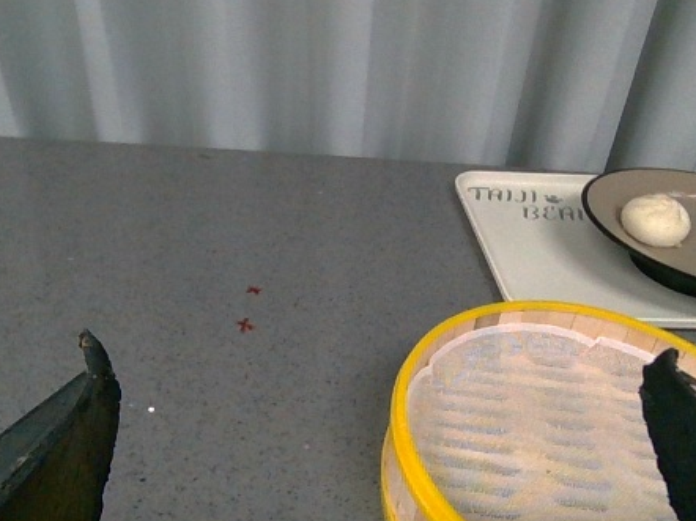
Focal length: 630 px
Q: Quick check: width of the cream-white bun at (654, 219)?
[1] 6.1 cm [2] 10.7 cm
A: 1
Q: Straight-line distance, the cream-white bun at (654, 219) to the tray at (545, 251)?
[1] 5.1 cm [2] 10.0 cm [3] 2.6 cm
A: 2
